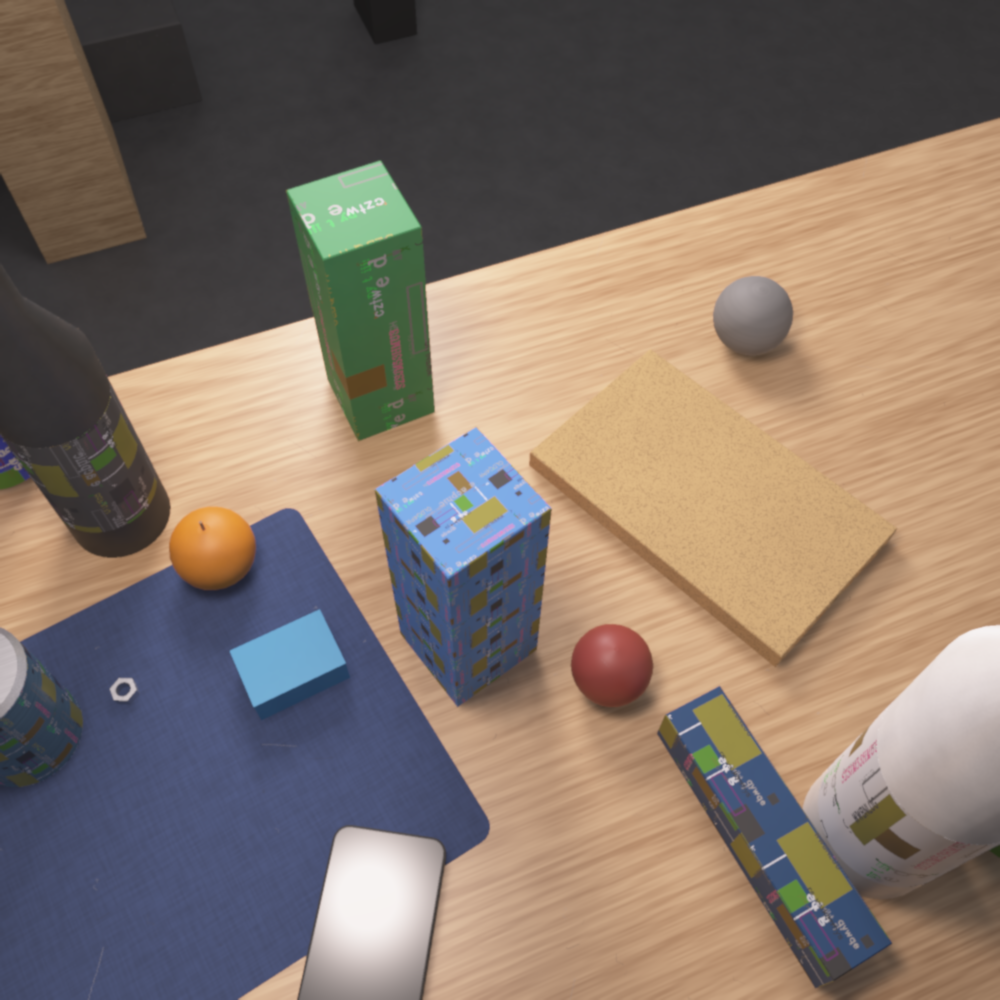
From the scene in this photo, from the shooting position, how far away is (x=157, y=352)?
2009mm

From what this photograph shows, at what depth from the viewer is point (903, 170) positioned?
1010 mm

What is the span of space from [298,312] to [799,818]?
5.377 feet

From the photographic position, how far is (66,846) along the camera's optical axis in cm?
67.4

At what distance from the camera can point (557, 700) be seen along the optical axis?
2.392ft

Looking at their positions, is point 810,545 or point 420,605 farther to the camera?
point 810,545

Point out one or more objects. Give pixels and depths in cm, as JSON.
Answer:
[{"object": "box", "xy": [713, 503], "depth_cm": 79.0}]

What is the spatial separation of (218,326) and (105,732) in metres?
1.45

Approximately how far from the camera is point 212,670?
73.7 cm

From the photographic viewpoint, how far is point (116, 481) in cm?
71.3

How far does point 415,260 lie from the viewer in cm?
69.9

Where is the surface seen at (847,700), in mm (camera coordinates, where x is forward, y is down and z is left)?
(731, 142, -246)

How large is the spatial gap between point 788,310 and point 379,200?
1.172 feet

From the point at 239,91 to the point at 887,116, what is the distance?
1.50 metres

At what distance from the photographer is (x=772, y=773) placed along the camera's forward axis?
66.3 cm

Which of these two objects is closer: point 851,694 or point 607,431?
point 851,694

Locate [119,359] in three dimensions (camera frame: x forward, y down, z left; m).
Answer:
(1.999, -0.272, 0.737)

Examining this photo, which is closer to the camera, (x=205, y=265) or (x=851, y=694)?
(x=851, y=694)
